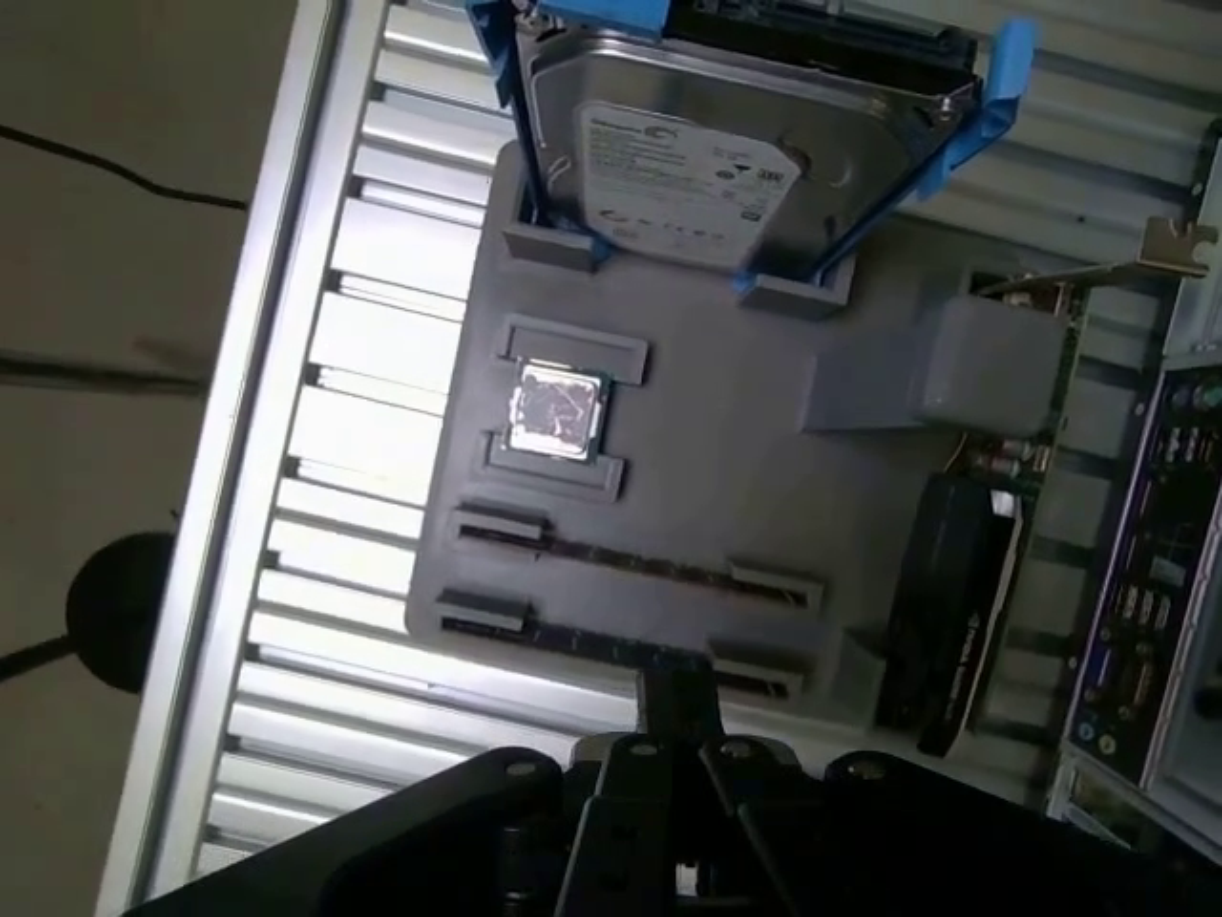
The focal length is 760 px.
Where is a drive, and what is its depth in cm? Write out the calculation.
Position in the image: (736, 161)
Opposite edges: (529, 126), (941, 150)
Size in the image = sqrt((941 - 529)^2 + (150 - 126)^2) = 413 px
Physical size: about 10.5 cm
Depth = focal length * physical size / size in the image = 760 * 10.5 / 413 = 19.3 cm
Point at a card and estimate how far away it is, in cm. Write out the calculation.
Position in the image: (965, 595)
Opposite edges: (913, 734), (980, 481)
Size in the image = sqrt((980 - 913)^2 + (734 - 481)^2) = 262 px
Physical size: about 8.7 cm
Depth = focal length * physical size / size in the image = 760 * 8.7 / 262 = 25.2 cm
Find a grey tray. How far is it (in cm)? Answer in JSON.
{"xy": [764, 461], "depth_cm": 30.7}
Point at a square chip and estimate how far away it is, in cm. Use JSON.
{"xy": [558, 409], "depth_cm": 29.4}
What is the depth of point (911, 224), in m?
0.31
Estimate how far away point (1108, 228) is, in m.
0.31
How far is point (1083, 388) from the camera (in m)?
0.32
